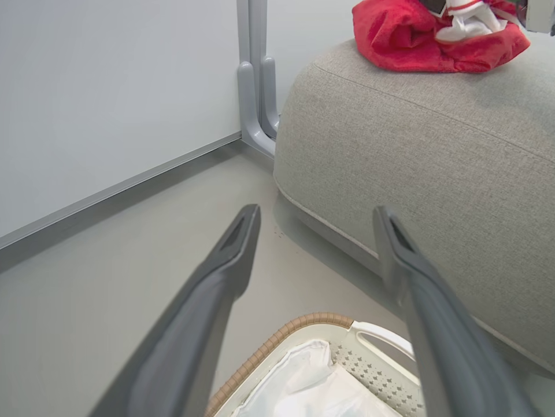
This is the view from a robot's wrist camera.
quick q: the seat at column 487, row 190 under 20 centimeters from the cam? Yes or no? no
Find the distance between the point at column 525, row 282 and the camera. about 26.7 centimeters
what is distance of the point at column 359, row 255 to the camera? about 43.2 centimeters
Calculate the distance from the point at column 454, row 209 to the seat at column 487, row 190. about 3.8 centimeters
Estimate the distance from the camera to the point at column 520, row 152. about 25.9 centimeters
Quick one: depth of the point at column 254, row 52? about 66.9 centimeters
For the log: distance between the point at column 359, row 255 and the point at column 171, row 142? about 46.2 centimeters
